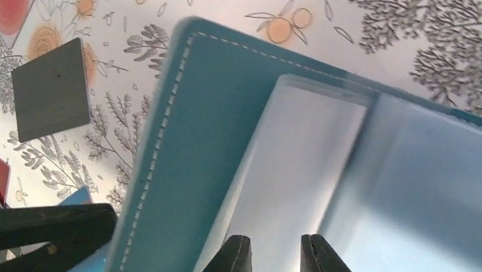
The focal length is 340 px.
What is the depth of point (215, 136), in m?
0.09
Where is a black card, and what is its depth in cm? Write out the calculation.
Position in the image: (49, 80)
Endpoints: (45, 53), (55, 132)
Size in pixels = sqrt((55 - 45)^2 + (132 - 53)^2) = 80 px
Real size ≈ 5.3 cm
Depth = focal length * real size / size in pixels = 340 * 5.3 / 80 = 22.5 cm
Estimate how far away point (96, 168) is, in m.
0.20
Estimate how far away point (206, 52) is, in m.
0.08
